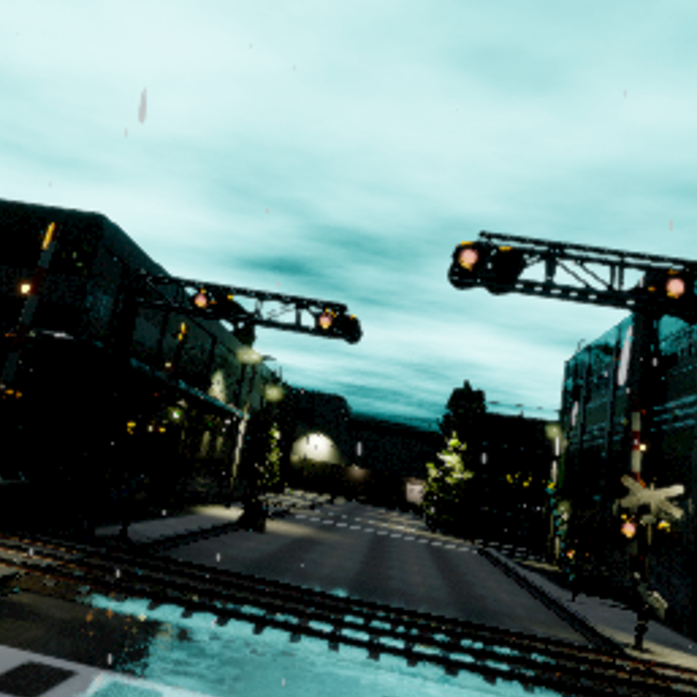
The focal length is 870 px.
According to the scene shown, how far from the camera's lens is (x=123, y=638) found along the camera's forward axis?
16.9 m

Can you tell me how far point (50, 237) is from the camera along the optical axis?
60.3 feet

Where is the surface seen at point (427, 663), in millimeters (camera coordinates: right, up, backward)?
(1580, -6660, -19774)

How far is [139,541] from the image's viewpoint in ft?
99.2

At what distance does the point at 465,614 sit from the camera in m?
30.8

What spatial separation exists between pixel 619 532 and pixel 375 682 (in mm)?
13455

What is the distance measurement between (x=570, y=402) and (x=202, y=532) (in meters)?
36.2

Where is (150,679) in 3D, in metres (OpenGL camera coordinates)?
(-3.26, -5.29, -14.50)

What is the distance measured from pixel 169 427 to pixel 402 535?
30299mm

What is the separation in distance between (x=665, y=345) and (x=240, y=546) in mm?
22602

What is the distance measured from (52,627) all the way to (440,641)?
9.36m

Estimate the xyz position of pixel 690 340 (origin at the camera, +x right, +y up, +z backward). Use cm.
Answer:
(1498, 52, -4018)

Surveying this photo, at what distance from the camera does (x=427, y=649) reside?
21.5 meters

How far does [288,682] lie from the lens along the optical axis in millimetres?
16296

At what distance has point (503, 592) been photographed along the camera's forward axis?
135 ft

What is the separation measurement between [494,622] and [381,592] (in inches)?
161

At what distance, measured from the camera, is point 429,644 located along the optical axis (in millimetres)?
21650

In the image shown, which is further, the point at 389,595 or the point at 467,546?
the point at 467,546

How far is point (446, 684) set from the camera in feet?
62.1
